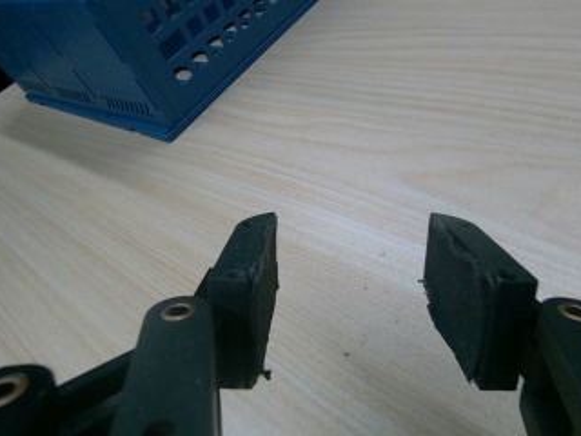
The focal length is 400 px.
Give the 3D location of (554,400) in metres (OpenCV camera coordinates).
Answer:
(0.043, 0.030, 0.061)

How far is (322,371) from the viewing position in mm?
145

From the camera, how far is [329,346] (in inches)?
5.89

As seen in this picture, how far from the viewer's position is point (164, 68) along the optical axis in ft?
0.879

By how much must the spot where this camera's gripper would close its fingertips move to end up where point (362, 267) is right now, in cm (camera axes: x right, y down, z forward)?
(1.4, 1.5, 5.4)

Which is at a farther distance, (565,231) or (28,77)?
(28,77)

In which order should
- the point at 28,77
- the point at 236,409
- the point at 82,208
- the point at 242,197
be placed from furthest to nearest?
the point at 28,77, the point at 82,208, the point at 242,197, the point at 236,409

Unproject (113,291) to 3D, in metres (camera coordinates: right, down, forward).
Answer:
(-0.090, 0.038, 0.207)

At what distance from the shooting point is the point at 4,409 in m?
0.052

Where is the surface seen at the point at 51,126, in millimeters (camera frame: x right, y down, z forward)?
(-210, -81, 361)

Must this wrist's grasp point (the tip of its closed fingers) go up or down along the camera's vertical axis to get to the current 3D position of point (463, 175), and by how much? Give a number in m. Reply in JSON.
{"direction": "up", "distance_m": 0.026}

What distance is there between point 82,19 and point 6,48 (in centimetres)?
15.9

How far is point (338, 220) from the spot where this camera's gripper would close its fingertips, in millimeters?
75

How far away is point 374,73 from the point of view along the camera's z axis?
0.251m

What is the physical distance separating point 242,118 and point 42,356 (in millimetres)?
175

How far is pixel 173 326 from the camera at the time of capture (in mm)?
65

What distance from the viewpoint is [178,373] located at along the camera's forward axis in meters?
0.055

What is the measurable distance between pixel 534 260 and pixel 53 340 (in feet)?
0.719

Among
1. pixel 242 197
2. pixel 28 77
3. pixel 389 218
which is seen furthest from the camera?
pixel 28 77

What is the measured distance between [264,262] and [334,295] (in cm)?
8.9

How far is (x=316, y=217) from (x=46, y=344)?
0.146m

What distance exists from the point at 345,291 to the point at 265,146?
11.4cm

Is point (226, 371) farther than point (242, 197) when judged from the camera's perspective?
No

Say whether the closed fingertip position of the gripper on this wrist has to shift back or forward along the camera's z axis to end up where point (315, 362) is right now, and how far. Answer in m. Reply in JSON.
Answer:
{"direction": "forward", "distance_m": 0.036}

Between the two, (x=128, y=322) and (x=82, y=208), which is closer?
(x=128, y=322)

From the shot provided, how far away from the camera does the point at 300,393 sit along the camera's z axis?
0.143 m

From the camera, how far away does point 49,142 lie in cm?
34.1
